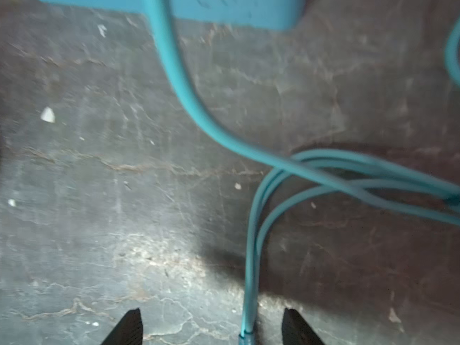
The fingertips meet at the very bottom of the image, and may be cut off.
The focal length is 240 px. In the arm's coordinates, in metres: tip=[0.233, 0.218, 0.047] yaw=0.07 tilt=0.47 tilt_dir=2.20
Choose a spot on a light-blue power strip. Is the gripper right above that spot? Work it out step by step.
Light-blue power strip: pixel (255, 5)
Where the gripper would land: (231, 283)
Error right in the picture ≈ 0.013 m
Error up in the picture ≈ 0.124 m
Picture right, in the arm's axes = (cos(yaw), sin(yaw)) = (cos(0.07), sin(0.07)) = (0.998, 0.070)
Picture up, in the arm's axes = (-sin(yaw), cos(yaw)) = (-0.070, 0.998)
Move = error right × picture right + error up × picture up = 0.013 × (0.998, 0.070) + 0.124 × (-0.070, 0.998) = (0.004, 0.125) m
Target = tip + move = (0.233, 0.218) + (0.004, 0.125) = (0.237, 0.343) m
Length of the move = √(0.004² + 0.125²) = 0.125 m
Lined up (within 0.02 m)? 0.125 ≥ 0.02, so no
